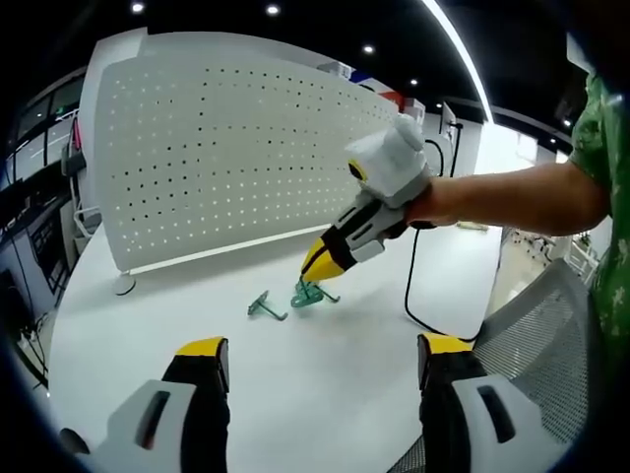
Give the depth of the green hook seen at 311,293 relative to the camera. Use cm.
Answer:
about 26.4 cm
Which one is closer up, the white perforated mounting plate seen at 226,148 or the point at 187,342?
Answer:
the point at 187,342
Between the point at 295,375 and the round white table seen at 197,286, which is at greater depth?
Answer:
the round white table seen at 197,286
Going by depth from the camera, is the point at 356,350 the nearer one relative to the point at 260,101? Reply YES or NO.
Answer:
YES
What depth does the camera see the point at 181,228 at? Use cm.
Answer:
about 30.2 cm
